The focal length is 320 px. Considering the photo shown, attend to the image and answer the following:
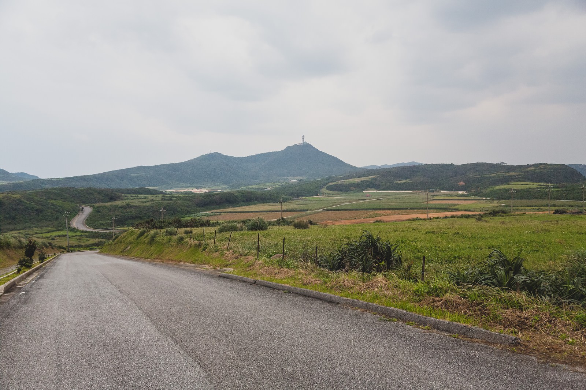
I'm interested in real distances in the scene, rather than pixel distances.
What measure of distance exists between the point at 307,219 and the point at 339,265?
55729 mm

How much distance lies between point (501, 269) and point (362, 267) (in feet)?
14.6

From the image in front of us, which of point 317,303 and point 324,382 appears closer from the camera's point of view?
point 324,382

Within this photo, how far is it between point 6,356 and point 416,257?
59.0 ft

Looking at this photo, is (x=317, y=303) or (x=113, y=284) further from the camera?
(x=113, y=284)

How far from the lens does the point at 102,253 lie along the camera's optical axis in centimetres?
5297

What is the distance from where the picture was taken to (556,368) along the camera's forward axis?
4422 mm

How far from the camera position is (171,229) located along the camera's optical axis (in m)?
36.4

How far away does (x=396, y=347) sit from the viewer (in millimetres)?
5500

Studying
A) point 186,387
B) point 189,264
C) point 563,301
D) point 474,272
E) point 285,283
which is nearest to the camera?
point 186,387

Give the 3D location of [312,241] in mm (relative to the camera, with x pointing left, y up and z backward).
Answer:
(-1505, -3558, -24828)

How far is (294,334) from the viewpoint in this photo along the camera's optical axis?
20.6ft

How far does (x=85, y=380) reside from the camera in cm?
463

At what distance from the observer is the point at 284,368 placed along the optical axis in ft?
15.8

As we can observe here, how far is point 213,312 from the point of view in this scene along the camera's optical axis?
8.03 m

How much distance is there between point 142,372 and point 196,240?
21.6 metres

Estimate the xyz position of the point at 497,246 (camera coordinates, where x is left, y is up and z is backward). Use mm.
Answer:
(-13764, -3432, -21719)

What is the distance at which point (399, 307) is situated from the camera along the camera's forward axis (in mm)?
7531

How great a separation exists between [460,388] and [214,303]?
6.63 meters

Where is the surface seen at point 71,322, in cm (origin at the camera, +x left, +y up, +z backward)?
(525, -302, -768)

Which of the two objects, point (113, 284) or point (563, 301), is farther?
point (113, 284)

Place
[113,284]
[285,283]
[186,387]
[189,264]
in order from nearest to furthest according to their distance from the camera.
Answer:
[186,387]
[285,283]
[113,284]
[189,264]

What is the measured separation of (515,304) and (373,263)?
5.26 metres
